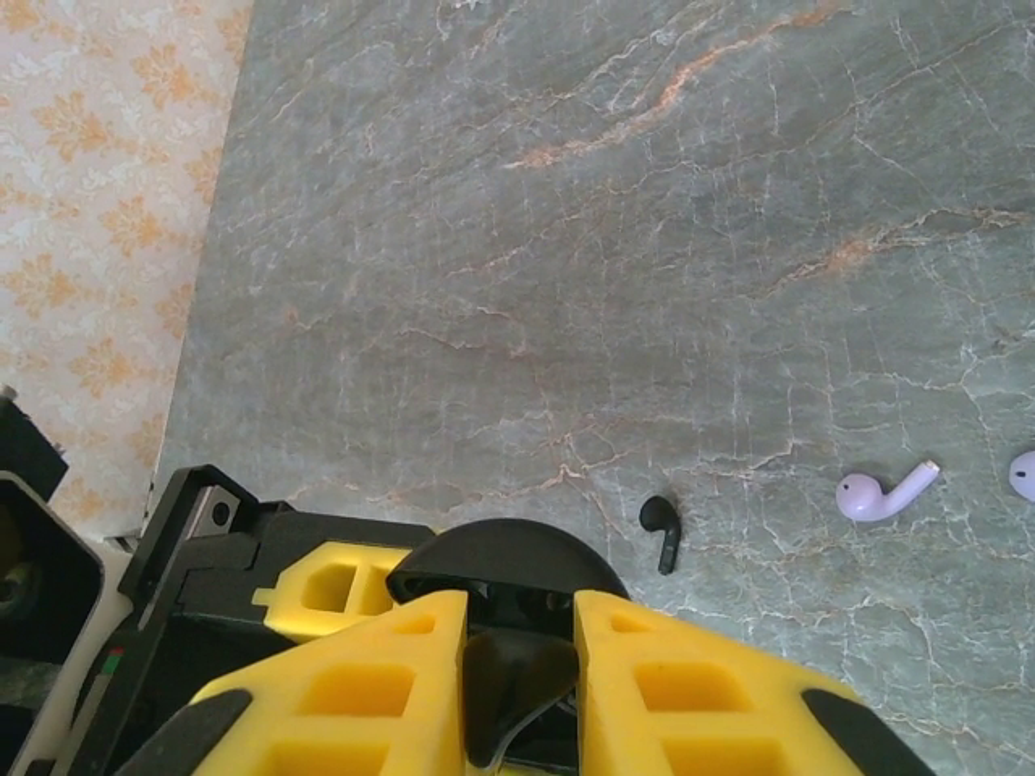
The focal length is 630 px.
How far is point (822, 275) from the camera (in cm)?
23.8
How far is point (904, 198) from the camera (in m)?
0.222
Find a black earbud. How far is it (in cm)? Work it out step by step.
Position in the image: (659, 516)
Edge pixels: (651, 499), (675, 561)
Apparent size = √((675 − 651)² + (561 − 499)²) = 66 px
Physical size ≈ 2.8 cm
Distance from the camera = focal length × physical size ÷ apparent size = 630 × 2.8 ÷ 66 = 26.7 cm
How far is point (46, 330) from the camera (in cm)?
57.5
